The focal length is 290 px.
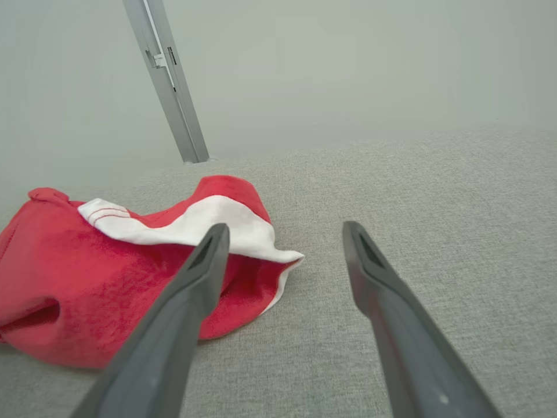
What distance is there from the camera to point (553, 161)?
29.7cm

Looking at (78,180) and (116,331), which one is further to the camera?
(78,180)

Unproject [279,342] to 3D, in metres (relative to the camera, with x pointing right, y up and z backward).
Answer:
(0.001, -0.082, -0.176)

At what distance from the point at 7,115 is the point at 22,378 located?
0.776 metres

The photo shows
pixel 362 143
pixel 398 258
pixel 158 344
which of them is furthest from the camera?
pixel 362 143

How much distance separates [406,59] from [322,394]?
2.199ft

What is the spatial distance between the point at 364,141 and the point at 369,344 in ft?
1.000

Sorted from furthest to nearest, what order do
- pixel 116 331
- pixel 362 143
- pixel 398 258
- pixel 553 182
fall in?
pixel 362 143 → pixel 553 182 → pixel 398 258 → pixel 116 331

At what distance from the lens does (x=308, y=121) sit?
688 mm

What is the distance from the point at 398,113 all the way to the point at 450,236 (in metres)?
0.536

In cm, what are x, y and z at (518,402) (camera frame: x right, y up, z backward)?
(11.9, -9.6, -13.7)

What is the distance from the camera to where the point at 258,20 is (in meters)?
0.567

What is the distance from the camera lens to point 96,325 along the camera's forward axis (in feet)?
0.487

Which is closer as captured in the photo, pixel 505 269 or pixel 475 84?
pixel 505 269

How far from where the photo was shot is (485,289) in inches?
7.35

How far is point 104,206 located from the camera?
0.595 feet

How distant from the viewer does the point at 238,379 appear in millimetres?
163

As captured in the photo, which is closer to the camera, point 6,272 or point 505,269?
point 6,272

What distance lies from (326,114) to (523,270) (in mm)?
555

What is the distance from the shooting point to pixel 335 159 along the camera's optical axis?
1.185ft

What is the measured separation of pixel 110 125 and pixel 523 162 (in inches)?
31.13

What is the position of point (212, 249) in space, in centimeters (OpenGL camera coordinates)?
(-2.1, -1.3, -9.2)

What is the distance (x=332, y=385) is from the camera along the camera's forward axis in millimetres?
155
